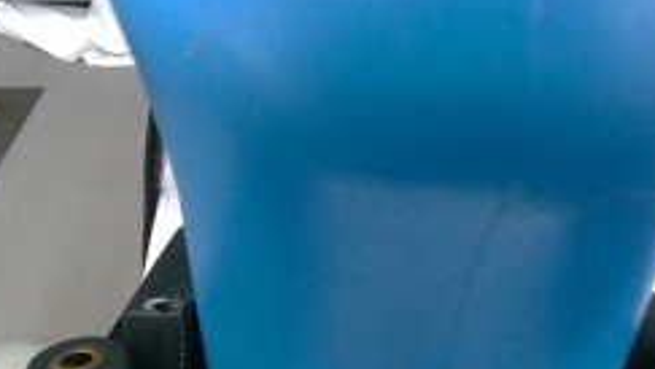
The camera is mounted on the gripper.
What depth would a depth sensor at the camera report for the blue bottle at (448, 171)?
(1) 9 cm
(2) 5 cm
2
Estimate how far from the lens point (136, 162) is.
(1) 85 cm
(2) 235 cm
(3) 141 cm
3
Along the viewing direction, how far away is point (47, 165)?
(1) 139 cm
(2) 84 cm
1
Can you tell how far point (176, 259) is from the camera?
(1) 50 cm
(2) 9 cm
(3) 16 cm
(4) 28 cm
2
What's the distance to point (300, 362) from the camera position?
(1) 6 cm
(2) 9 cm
1
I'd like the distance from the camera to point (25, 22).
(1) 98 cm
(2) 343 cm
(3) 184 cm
3
